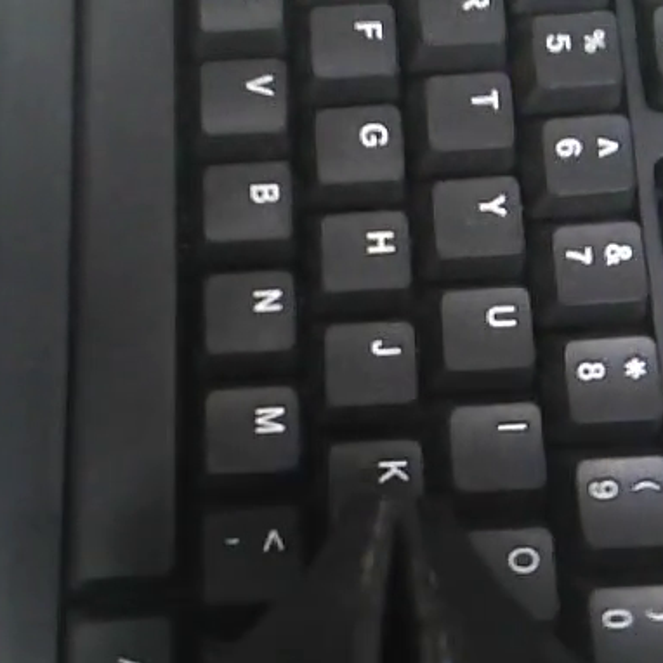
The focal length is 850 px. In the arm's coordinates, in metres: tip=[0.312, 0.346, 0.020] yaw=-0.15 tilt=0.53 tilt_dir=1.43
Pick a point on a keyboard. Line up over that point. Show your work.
Keyboard: pixel (474, 243)
Going straight down, the gripper lands at: (394, 598)
Error right in the picture ≈ 0.013 m
Error up in the picture ≈ 0.057 m
Picture right, in the arm's axes = (cos(yaw), sin(yaw)) = (cos(-0.15), sin(-0.15)) = (0.989, -0.149)
Picture up, in the arm's axes = (-sin(yaw), cos(yaw)) = (0.149, 0.989)
Move = error right · picture right + error up · picture up = 0.013 · (0.989, -0.149) + 0.057 · (0.149, 0.989) = (0.021, 0.054) m
Goal = tip + move = (0.312, 0.346) + (0.021, 0.054) = (0.333, 0.400) m
Distance to move = √(0.021² + 0.054²) = 0.058 m
Lined up before the move (within 0.02 m)? 0.058 ≥ 0.02, so no
